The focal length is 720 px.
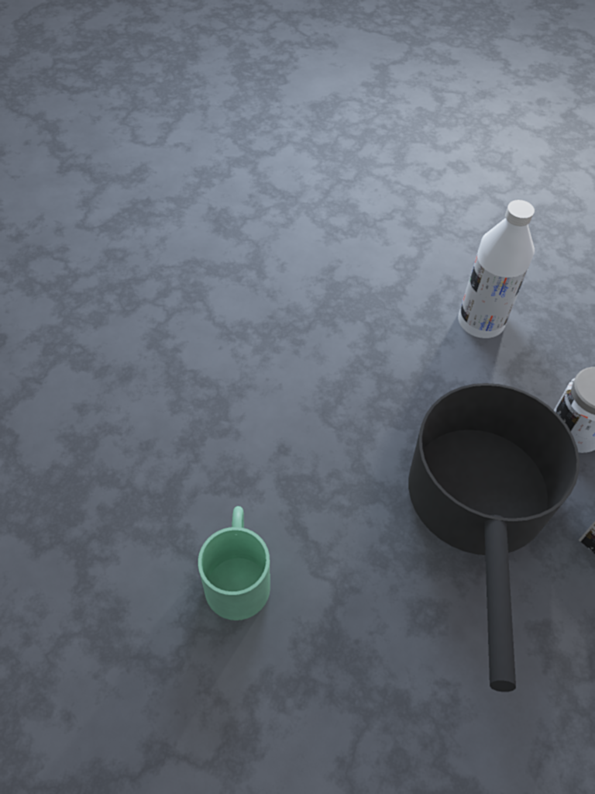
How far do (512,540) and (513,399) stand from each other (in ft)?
0.530

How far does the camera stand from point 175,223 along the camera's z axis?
1092mm

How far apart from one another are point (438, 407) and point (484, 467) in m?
0.106

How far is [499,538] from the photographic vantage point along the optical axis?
2.317 feet

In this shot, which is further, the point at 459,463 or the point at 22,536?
the point at 459,463

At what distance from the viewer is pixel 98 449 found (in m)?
0.867

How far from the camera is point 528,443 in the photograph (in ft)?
2.816

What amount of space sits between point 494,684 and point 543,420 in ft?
1.044

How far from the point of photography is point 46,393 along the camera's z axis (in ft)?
2.989

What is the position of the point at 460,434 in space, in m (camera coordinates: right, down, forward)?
(0.200, 0.046, 0.885)

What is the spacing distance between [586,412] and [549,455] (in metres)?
0.063

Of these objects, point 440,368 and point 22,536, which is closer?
point 22,536

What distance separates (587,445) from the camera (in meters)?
0.858

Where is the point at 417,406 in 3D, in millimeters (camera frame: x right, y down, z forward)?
(152, 12, 912)

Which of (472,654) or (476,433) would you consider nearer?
(472,654)

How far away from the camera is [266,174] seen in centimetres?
116.3

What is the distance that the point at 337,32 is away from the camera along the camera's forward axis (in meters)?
1.410
